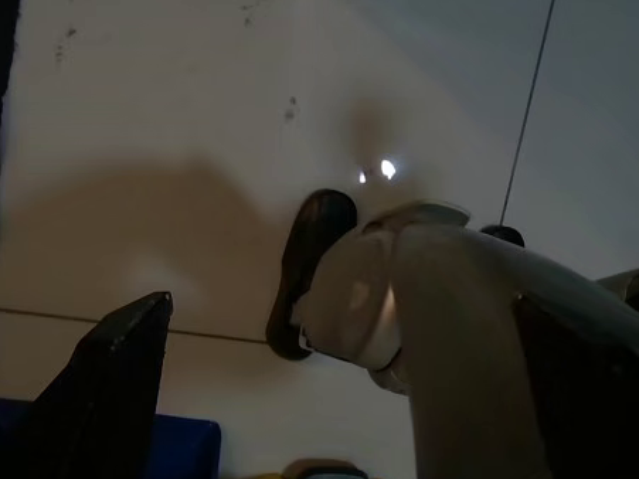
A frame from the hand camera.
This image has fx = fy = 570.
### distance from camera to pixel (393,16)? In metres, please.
I'd estimate 0.590 metres.

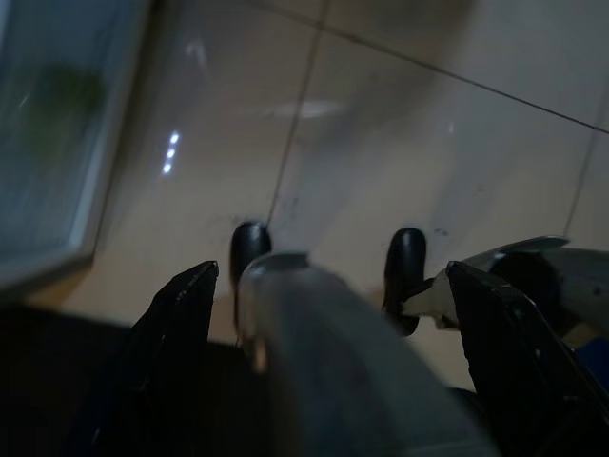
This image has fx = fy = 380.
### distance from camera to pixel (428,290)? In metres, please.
I'd estimate 0.490 metres.

